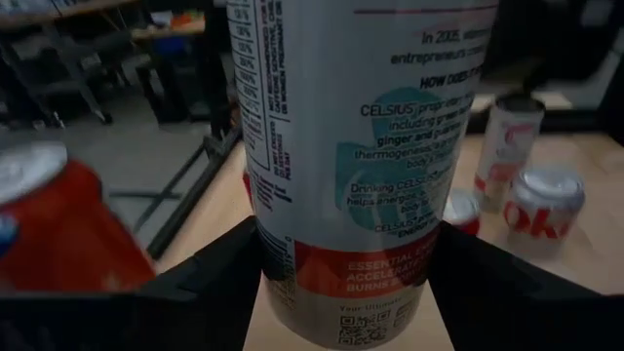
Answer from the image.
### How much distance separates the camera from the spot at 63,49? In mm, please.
Roughly 2970 millimeters from the viewpoint.

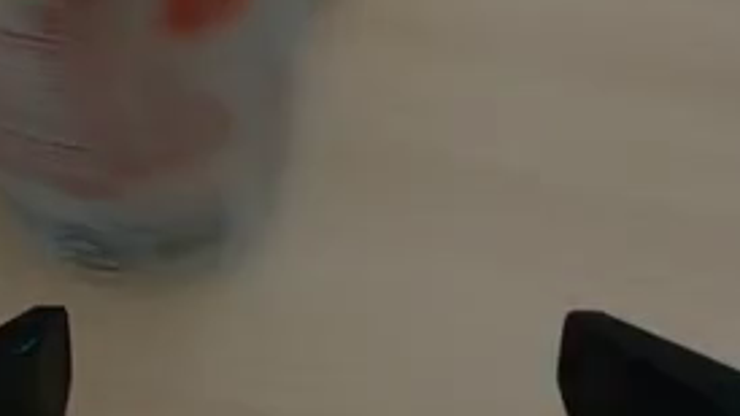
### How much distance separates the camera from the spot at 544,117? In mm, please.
Roughly 219 millimeters from the viewpoint.

